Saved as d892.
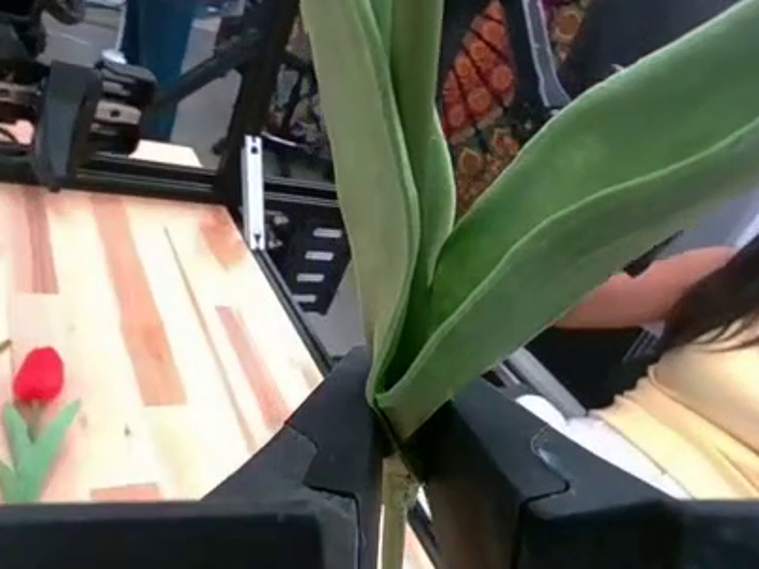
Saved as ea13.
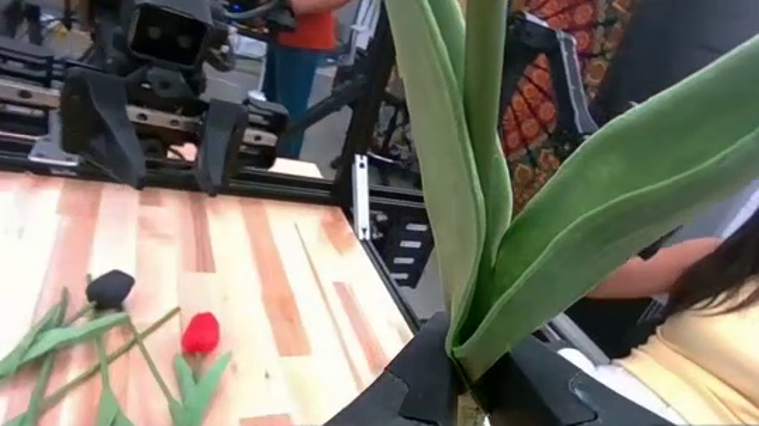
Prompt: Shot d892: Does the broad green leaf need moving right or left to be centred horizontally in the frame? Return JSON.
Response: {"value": "left"}

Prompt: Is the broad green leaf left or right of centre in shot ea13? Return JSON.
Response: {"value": "right"}

